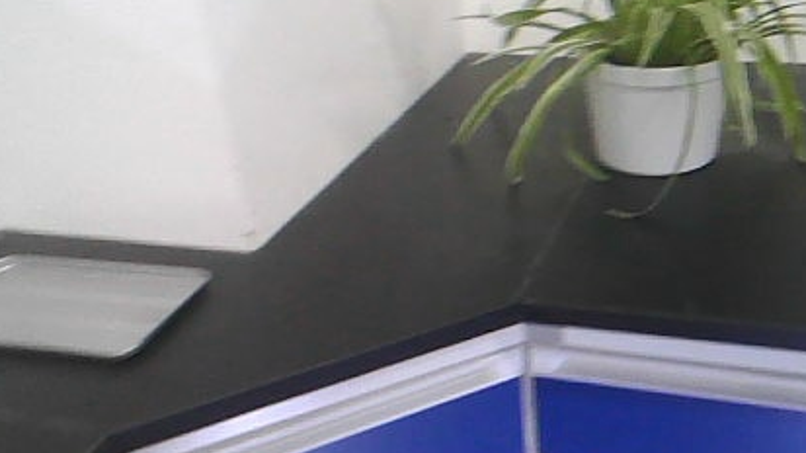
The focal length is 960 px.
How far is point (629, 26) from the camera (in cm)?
100.2
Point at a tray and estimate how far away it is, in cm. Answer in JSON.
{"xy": [96, 309], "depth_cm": 87.5}
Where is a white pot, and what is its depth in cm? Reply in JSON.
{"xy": [656, 118], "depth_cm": 103.7}
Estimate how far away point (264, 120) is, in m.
0.960
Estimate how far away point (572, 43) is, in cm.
103.8
